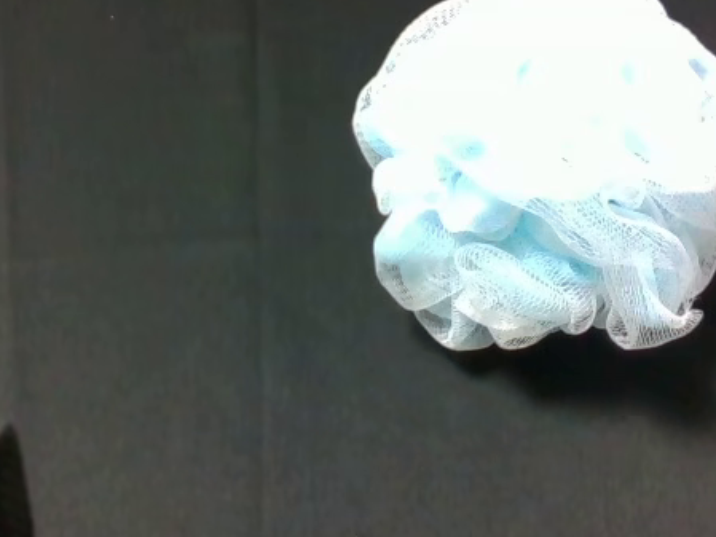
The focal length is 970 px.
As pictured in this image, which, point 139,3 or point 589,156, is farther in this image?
point 139,3

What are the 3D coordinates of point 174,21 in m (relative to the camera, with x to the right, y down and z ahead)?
(-0.092, -0.124, 0.485)

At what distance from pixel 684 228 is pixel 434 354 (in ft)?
0.37

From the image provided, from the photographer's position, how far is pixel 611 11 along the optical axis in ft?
1.07

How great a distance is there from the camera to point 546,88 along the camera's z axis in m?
0.32

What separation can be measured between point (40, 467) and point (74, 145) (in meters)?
0.15

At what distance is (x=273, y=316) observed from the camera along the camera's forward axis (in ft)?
1.31

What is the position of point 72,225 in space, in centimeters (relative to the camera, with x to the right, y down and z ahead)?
(-12.5, -1.9, 42.7)

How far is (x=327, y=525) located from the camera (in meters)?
0.36

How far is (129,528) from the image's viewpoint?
0.36 m

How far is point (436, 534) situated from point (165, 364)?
12.6 centimetres

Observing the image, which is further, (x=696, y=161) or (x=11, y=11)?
(x=11, y=11)

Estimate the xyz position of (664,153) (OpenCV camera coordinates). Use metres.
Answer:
(0.099, -0.037, 0.312)

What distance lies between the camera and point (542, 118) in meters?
0.31

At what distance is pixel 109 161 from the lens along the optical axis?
1.454 ft

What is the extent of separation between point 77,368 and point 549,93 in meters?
0.21

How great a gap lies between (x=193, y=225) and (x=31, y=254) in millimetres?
70

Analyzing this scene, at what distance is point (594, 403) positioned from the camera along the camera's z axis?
0.37 meters

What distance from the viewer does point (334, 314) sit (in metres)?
0.40

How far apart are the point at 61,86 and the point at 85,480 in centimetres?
19.7
